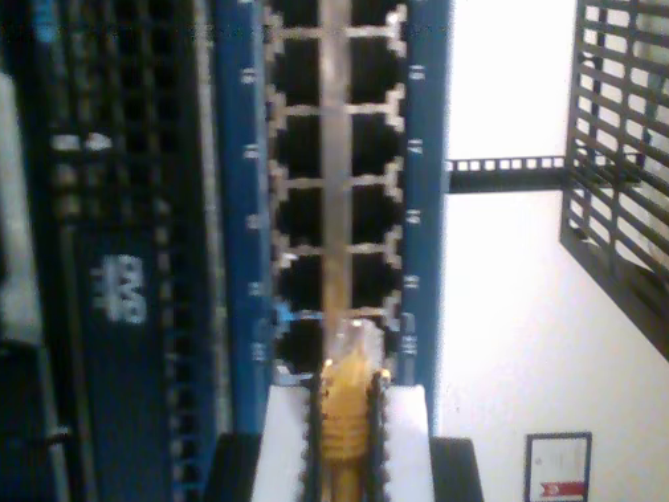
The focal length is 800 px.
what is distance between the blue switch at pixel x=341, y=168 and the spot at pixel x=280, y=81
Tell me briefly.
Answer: That's roughly 2.0 cm.
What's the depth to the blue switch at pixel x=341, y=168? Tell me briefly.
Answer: Looks like 15.6 cm.
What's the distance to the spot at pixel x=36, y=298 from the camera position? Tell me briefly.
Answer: 14.9 cm or so.
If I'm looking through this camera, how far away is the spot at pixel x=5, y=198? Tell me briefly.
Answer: The camera is 14.2 cm from the spot at pixel x=5, y=198.
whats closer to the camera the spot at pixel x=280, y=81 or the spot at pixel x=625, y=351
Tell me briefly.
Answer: Should be the spot at pixel x=280, y=81.
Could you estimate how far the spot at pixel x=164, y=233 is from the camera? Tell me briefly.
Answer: Somewhere near 14.9 cm.
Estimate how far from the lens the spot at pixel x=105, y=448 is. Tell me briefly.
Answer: The camera is 16.1 cm from the spot at pixel x=105, y=448.
